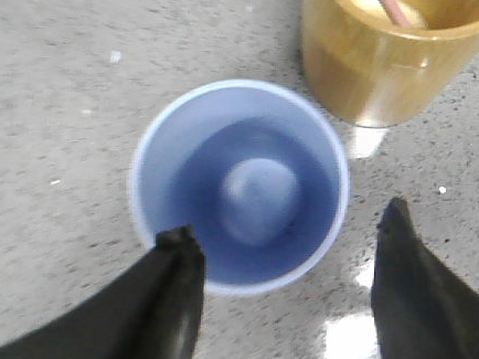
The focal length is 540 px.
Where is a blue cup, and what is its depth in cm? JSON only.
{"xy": [242, 161], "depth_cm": 29.7}
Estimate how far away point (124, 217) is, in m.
0.29
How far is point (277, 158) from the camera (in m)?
0.29
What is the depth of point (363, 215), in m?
0.29
